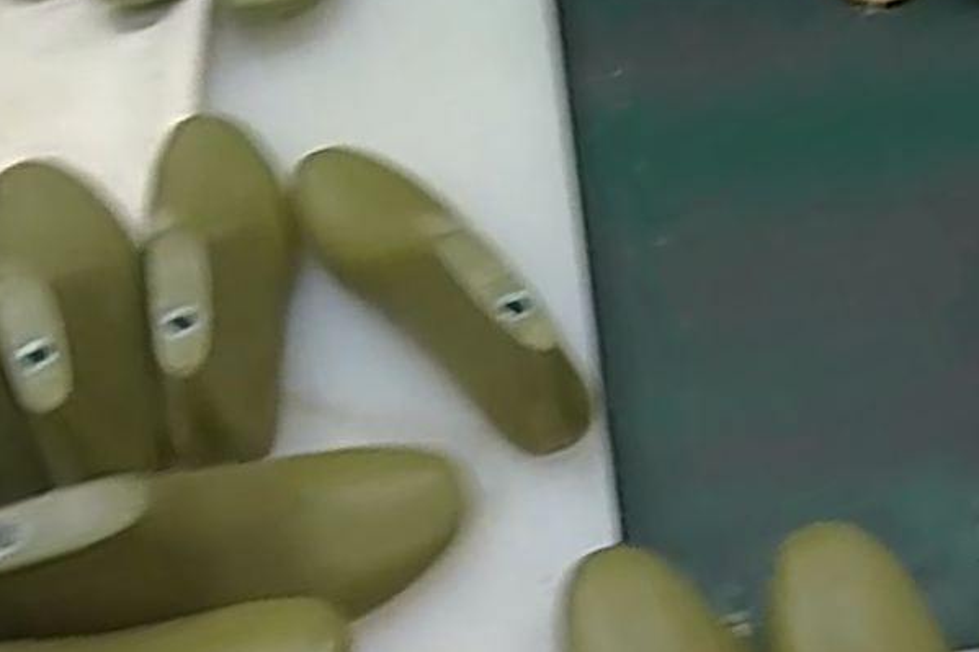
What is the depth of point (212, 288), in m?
0.576
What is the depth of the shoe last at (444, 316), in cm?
61.2
